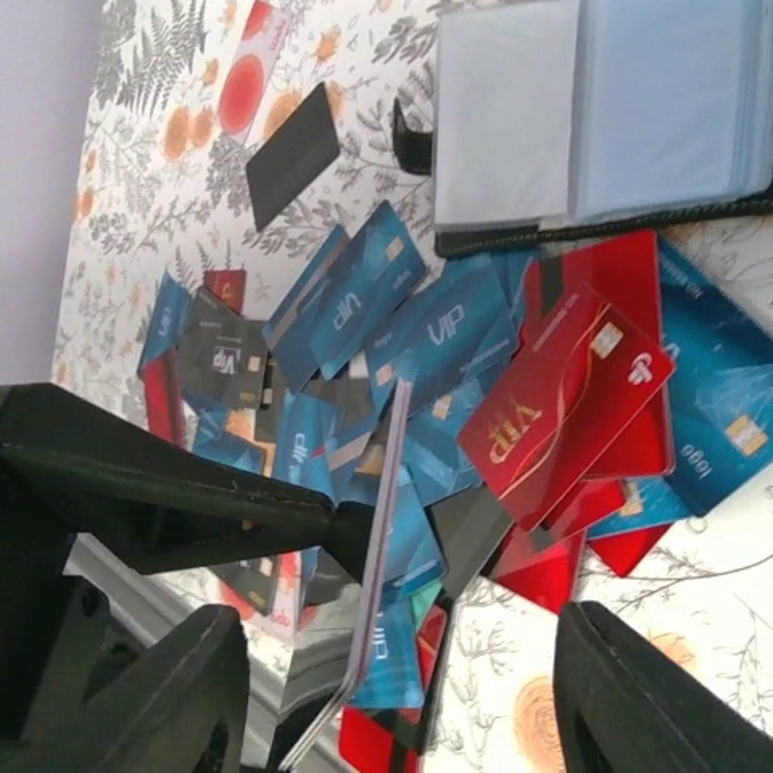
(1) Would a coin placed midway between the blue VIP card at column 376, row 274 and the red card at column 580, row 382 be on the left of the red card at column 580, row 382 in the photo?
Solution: Yes.
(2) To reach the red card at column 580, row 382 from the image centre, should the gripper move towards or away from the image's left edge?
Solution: Away from.
